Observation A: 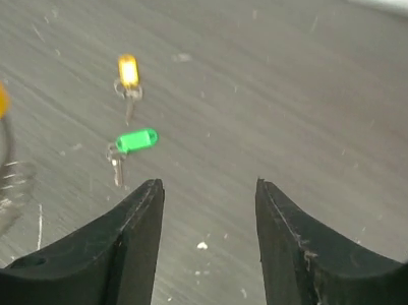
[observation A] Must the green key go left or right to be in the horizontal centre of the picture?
Right.
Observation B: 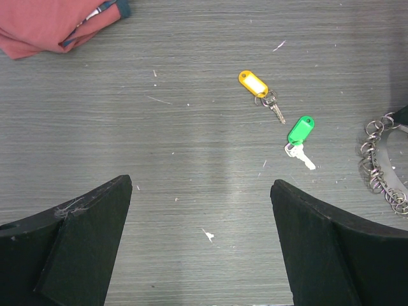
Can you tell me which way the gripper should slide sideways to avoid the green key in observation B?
Left.
